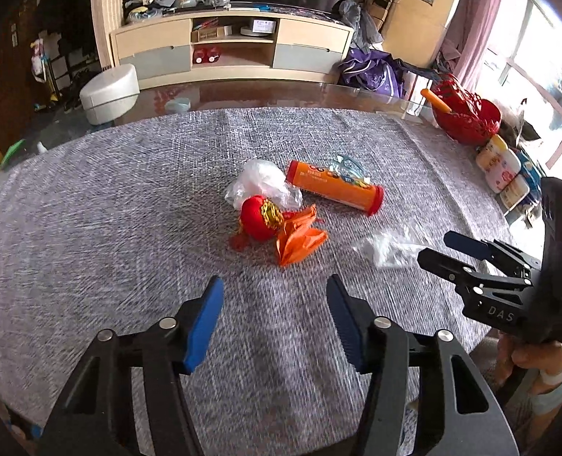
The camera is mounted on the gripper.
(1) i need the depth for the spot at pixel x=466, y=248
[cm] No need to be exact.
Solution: 17 centimetres
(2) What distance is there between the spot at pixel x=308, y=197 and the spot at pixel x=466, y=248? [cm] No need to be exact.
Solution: 18 centimetres
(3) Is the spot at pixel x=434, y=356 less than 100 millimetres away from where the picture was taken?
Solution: yes
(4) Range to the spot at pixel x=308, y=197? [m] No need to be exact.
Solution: 0.22 metres
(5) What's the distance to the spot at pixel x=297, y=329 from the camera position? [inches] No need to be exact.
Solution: 6 inches
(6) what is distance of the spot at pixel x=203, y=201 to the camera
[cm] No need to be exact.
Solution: 20 centimetres
